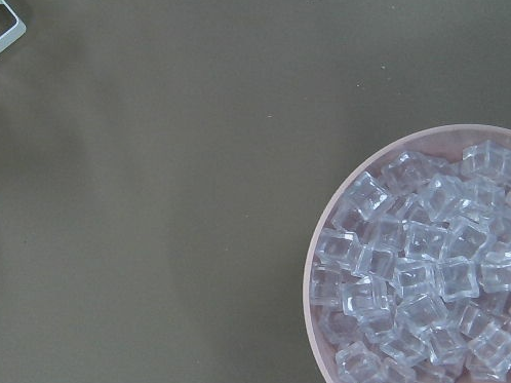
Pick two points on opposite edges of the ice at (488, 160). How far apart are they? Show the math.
True span: about 2.3 cm
Endpoints: (485, 177), (493, 142)
Span in the image = sqrt((493 - 485)^2 + (177 - 142)^2) = 36 px
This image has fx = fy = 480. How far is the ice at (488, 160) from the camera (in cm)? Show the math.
Depth = focal length * true span / span in the image = 480 * 2.3 / 36 = 30.7 cm
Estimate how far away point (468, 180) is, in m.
0.310
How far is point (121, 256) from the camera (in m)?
0.369
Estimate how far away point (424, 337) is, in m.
0.319
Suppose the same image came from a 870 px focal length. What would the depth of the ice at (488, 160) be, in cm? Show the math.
Depth = focal length * true span / span in the image = 870 * 2.3 / 36 = 55.6 cm
